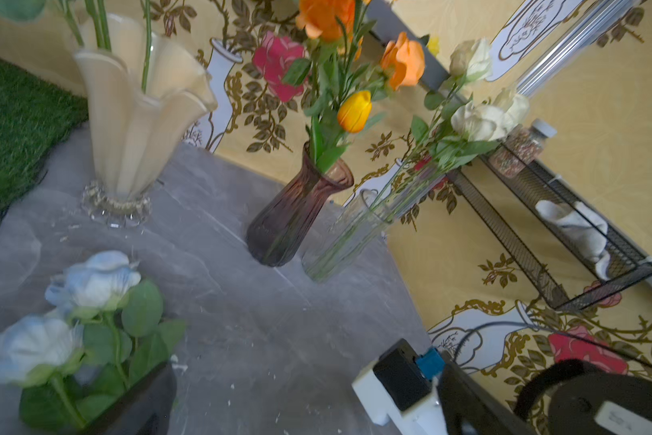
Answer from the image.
[request] Does the distance from the fingertips to the green stem near [55, 380], in a straight line, come to more than 20 cm?
(1) Yes
(2) No
[reply] 1
[request] Which way along the image's horizontal axis does the green stem near [55, 380] need to go to meet the small yellow tulip near [355, 109]? Choose left or right.
(1) left
(2) right
[reply] 2
[request] The cream-amber vase near [138, 124] is the target. Which way does the small yellow tulip near [355, 109] have to move in the image to reach it, right or left?
(1) right
(2) left
[reply] 2
[request] Down or up in the picture: which way must the small yellow tulip near [355, 109] go to end up at the green stem near [55, 380]?
(1) down
(2) up
[reply] 1
[request] Is the cream-amber vase near [138, 124] down or up from the green stem near [55, 380], going by the image?
(1) up
(2) down
[reply] 1
[request] If the camera-carrying gripper advances 30 cm, do the fingertips stop short of the point even with the cream-amber vase near [138, 124]?
(1) Yes
(2) No
[reply] 2
